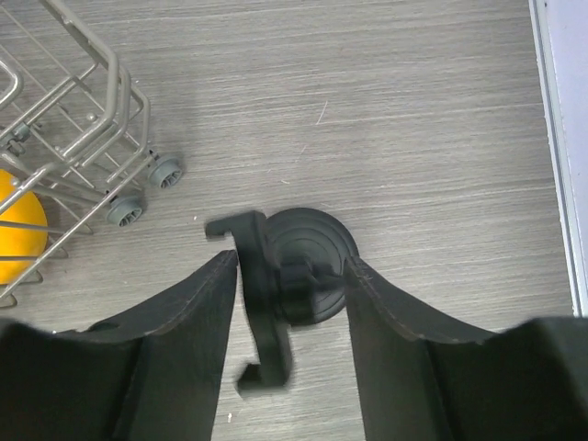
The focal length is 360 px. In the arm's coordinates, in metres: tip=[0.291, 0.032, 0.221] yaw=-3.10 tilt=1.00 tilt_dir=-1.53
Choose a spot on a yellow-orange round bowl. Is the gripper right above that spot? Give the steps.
Yellow-orange round bowl: pixel (16, 241)
Going straight down, the gripper lands at: (288, 263)
Gap right in the picture ≈ -0.202 m
Gap up in the picture ≈ 0.013 m
Picture right, in the arm's axes = (cos(yaw), sin(yaw)) = (cos(-3.10), sin(-3.10)) = (-0.999, -0.042)
Picture up, in the arm's axes = (-sin(yaw), cos(yaw)) = (0.042, -0.999)
Move = gap right × picture right + gap up × picture up = -0.202 × (-0.999, -0.042) + 0.013 × (0.042, -0.999) = (0.202, -0.005) m
New position = tip + move = (0.291, 0.032) + (0.202, -0.005) = (0.493, 0.027) m
Length of the move = √(0.202² + (-0.005)²) = 0.202 m
Lined up (within 0.02 m)? 0.202 ≥ 0.02, so no
